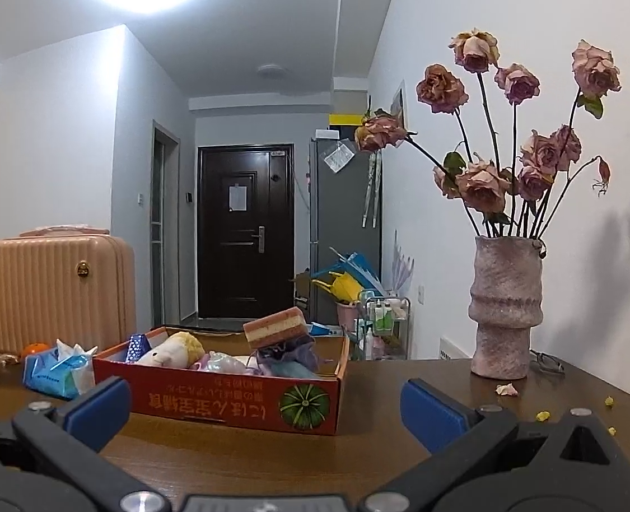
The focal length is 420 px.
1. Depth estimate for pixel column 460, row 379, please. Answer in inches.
25.9 in
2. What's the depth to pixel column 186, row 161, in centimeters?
450.1 cm
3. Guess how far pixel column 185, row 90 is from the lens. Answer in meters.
4.345 m
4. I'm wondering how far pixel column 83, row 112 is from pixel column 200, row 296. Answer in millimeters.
2774 mm
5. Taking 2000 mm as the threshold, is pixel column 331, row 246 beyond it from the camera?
yes
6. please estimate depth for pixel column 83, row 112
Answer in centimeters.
269.7 cm
